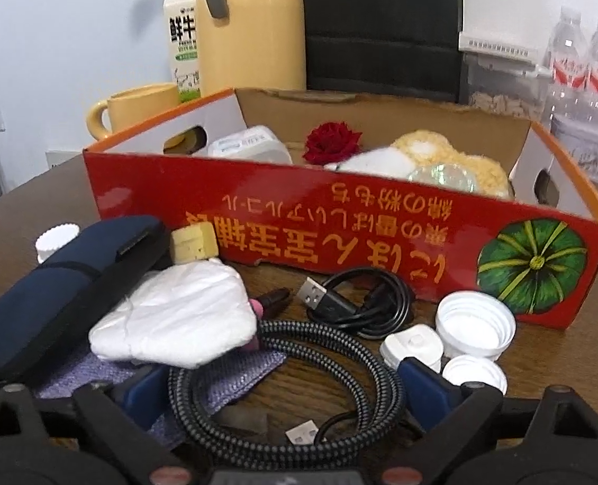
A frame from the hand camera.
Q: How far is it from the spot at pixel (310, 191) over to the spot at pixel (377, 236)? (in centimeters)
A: About 4.1 cm
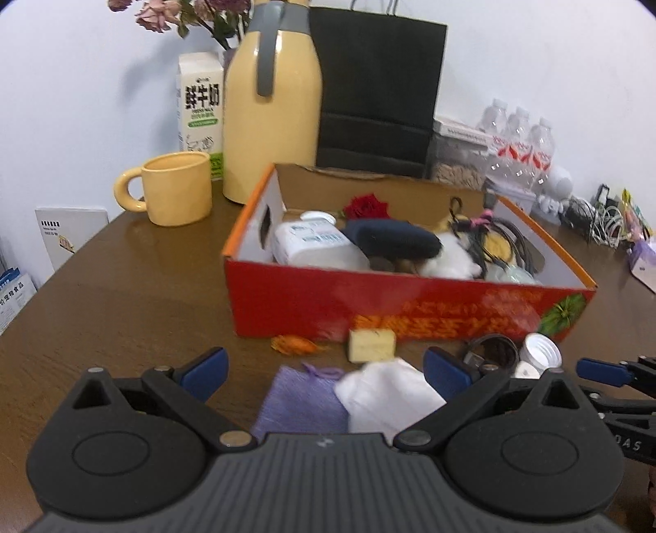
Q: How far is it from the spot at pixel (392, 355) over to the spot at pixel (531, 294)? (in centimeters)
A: About 12.1 cm
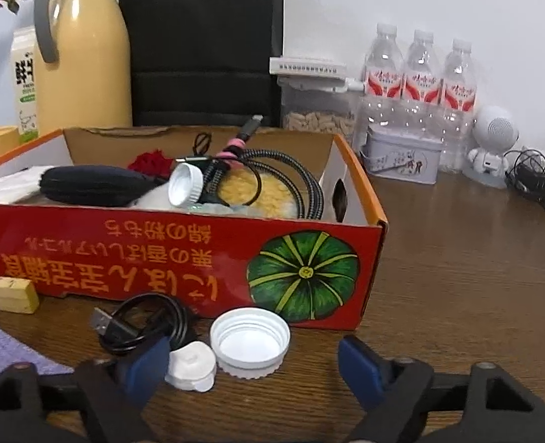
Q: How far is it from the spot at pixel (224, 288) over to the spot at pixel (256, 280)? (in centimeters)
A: About 1.9 cm
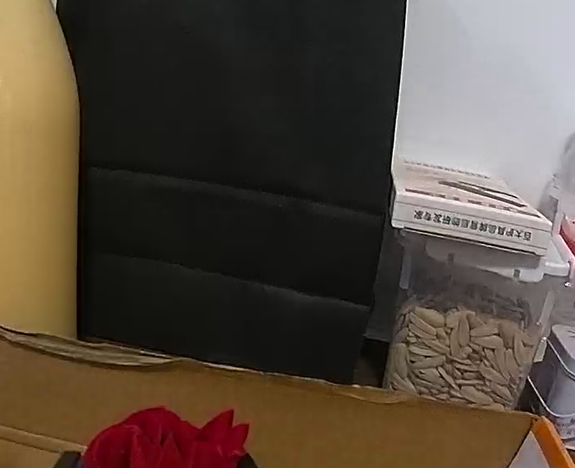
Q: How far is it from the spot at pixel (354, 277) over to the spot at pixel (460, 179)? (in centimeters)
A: About 11.2 cm
